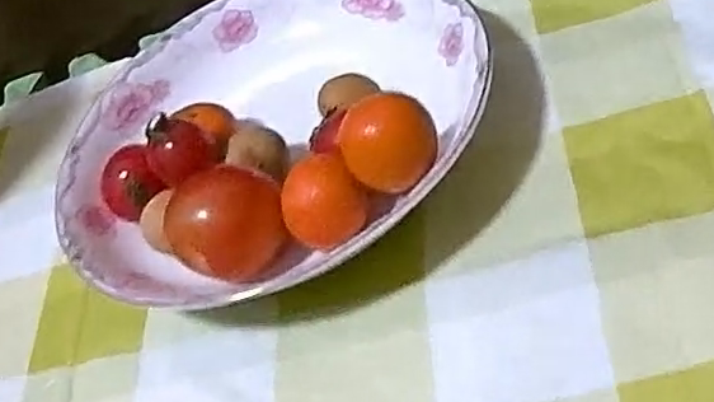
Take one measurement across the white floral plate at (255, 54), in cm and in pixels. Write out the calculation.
Actual size: about 18.4 cm
Edge pixels: (77, 271), (466, 0)
Size in the image = sqrt((466 - 77)^2 + (271 - 0)^2) = 474 px
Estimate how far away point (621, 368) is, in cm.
28.5
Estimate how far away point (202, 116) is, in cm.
37.1
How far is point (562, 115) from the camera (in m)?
0.35
